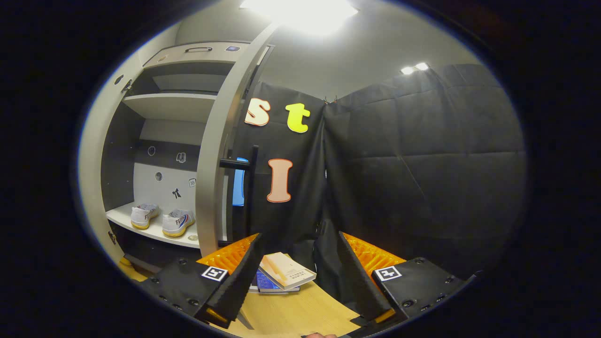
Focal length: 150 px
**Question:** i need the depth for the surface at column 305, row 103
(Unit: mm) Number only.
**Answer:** 1144

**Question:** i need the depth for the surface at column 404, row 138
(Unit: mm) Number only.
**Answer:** 592

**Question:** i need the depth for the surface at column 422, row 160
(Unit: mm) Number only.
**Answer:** 500

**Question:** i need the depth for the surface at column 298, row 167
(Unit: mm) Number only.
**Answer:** 1093

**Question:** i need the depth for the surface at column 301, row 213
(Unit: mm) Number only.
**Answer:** 1065

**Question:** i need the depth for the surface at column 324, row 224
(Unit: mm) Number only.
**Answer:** 1000

